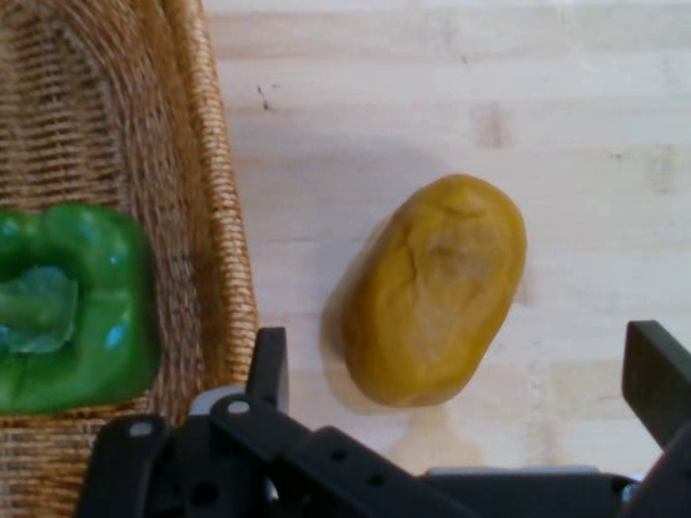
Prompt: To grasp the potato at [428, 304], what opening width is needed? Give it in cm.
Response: Approx. 5 centimeters.

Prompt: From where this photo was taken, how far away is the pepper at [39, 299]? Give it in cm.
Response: Approx. 24 centimeters.

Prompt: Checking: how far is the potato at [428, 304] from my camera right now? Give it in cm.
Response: Approx. 27 centimeters.

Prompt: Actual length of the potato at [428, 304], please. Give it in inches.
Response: Approx. 4 inches.

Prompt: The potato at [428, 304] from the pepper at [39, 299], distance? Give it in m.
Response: Approx. 0.13 meters.

